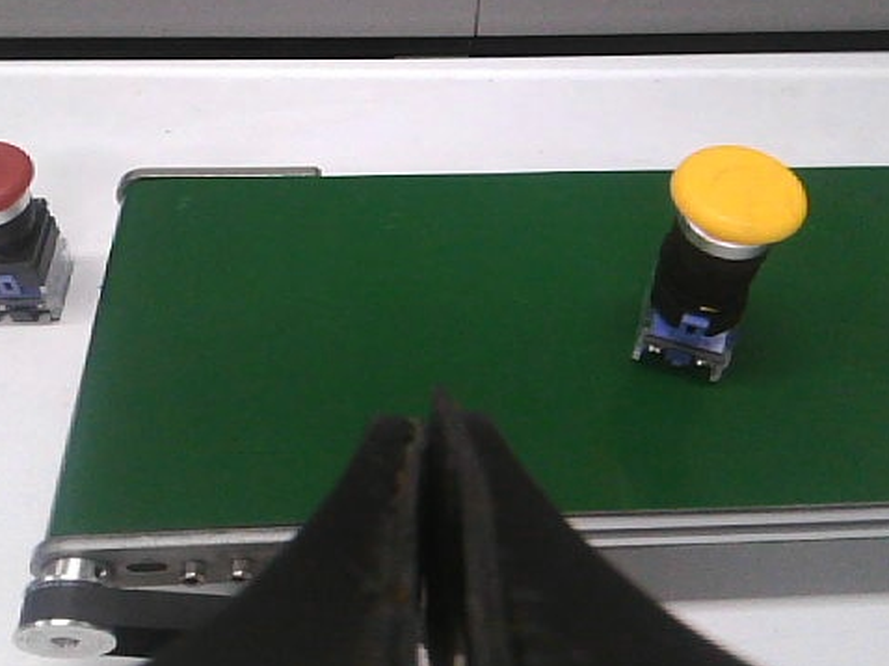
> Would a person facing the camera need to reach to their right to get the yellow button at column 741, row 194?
no
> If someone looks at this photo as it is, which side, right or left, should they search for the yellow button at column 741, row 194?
right
